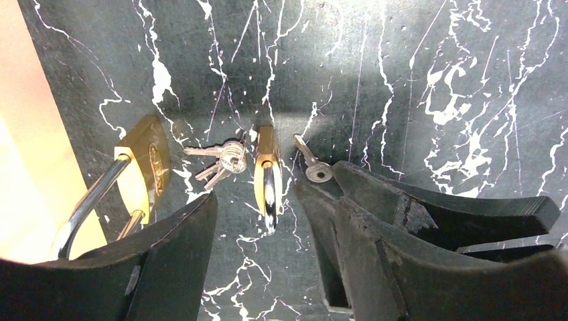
Query: Pick the nearer of point (93, 65) and point (416, 277).
Result: Point (416, 277) is closer.
Query: Can you tell if point (218, 180) is closer to the camera than point (143, 121)?
Result: nope
Query: What's the distance to point (360, 37) from the camera position?
Result: 17.2 centimeters or so.
Query: Tell me how far into the scene point (343, 114) sits, measured from the camera.
Result: I'd estimate 19.7 centimeters.
Query: What's the distance from my viewpoint to point (155, 122)?
Result: Maybe 19.1 centimeters.
